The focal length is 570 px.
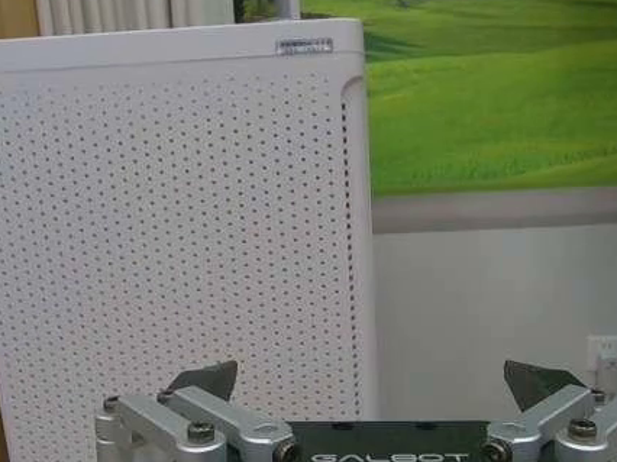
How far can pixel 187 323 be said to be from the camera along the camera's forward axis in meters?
0.796

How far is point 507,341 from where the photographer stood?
1.284 metres

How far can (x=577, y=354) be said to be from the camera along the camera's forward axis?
1.268 m

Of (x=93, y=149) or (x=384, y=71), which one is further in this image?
(x=384, y=71)

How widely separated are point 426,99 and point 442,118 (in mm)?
53

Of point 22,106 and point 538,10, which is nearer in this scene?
point 22,106

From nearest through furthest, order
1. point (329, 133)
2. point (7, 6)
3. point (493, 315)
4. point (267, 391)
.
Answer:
1. point (329, 133)
2. point (267, 391)
3. point (7, 6)
4. point (493, 315)

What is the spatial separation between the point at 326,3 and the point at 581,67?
0.549 meters

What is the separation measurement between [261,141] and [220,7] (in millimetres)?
509

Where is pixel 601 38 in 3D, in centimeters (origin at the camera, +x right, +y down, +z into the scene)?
(60.5, -39.8, 114.2)

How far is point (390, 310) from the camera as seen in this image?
130.6 centimetres

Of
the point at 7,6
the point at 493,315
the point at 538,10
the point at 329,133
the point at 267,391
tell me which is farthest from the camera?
the point at 493,315

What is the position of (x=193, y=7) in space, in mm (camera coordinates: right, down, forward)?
(-213, -415, 1081)

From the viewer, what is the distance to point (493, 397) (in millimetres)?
1313

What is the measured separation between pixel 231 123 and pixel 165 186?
4.75 inches

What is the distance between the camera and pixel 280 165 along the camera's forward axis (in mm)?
740

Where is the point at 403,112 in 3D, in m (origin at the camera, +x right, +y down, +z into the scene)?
(0.205, -0.255, 1.222)

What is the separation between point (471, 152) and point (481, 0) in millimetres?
312

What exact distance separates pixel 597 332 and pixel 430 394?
407 millimetres

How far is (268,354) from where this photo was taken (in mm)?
790

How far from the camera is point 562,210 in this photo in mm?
1215

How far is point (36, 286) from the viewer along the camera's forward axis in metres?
0.813

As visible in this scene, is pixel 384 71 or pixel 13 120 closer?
pixel 13 120
